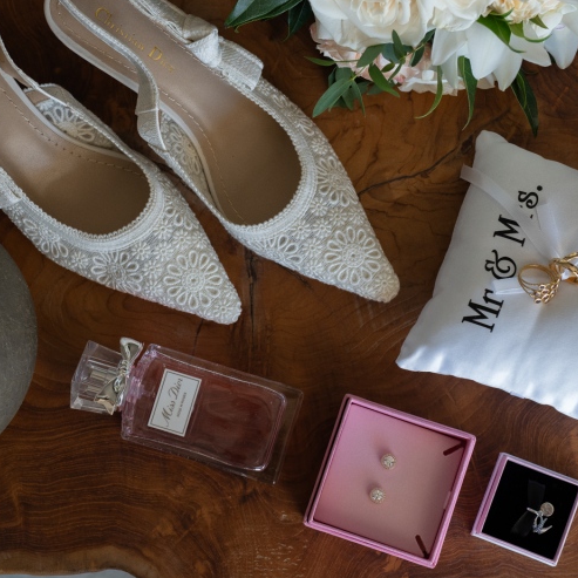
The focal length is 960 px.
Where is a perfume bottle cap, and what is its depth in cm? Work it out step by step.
Pixel: (103, 376)
Edges: (81, 408), (129, 339)
Size in pixels = sqrt((129 - 81)^2 + (408 - 339)^2) = 84 px
Physical size ≈ 4.5 cm
Distance from the camera = focal length * physical size / size in pixels = 960 * 4.5 / 84 = 51.4 cm
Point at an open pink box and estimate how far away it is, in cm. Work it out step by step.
Pixel: (399, 484)
Edges: (353, 395), (429, 568)
Size in pixels = sqrt((429 - 353)^2 + (568 - 395)^2) = 189 px
Physical size ≈ 10.2 cm
Distance from the camera = focal length * physical size / size in pixels = 960 * 10.2 / 189 = 51.8 cm
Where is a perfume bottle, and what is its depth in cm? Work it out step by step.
Pixel: (190, 406)
Edges: (77, 368), (286, 439)
Size in pixels = sqrt((286 - 77)^2 + (439 - 368)^2) = 221 px
Physical size ≈ 12.1 cm
Distance from the camera = focal length * physical size / size in pixels = 960 * 12.1 / 221 = 52.6 cm
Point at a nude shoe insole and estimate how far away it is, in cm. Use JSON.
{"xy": [19, 126], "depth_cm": 53.6}
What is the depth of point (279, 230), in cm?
51.1
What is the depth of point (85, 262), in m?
0.518
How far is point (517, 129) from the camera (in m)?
0.541
